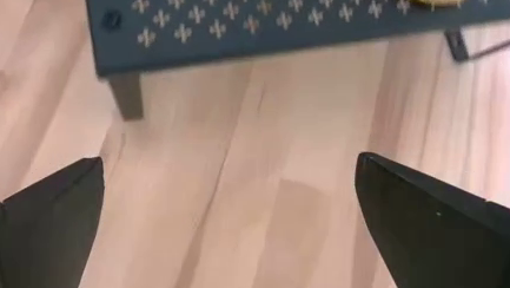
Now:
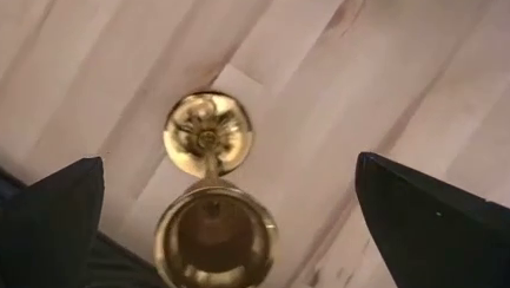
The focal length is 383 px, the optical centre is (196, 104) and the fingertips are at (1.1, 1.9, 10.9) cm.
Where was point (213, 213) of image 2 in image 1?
out of view
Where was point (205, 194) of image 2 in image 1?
out of view
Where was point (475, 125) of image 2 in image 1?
[264, 231]
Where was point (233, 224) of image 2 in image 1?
out of view
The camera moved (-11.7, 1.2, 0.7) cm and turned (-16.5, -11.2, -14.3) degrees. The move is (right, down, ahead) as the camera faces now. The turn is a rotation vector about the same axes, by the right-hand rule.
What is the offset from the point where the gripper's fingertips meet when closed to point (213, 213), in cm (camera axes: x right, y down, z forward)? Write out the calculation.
Same point in image 1: out of view, so can't triangulate
Estimated depth ≈ 11.0 cm
Right of the camera = (x − centre x) × depth / focal length = (213 − 196) × 11.0 / 383 = 0.5 cm
Down from the camera = (y − centre y) × depth / focal length = (213 − 104) × 11.0 / 383 = 3.1 cm
Offset = (right, down, depth) − fingertips = (0.5, 3.1, 11.0) − (1.1, 1.9, 10.9) = (-0.6, 1.2, 0.1) cm
Between the fingers? maybe
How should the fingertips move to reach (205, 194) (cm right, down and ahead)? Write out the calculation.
Same point in image 1: out of view, so can't triangulate
Estimated depth ≈ 10.5 cm
Right of the camera = (x − centre x) × depth / focal length = (205 − 196) × 10.5 / 383 = 0.2 cm
Down from the camera = (y − centre y) × depth / focal length = (194 − 104) × 10.5 / 383 = 2.5 cm
Offset = (right, down, depth) − fingertips = (0.2, 2.5, 10.5) − (1.1, 1.9, 10.9) = (-0.9, 0.6, -0.4) cm
Between the fingers? yes
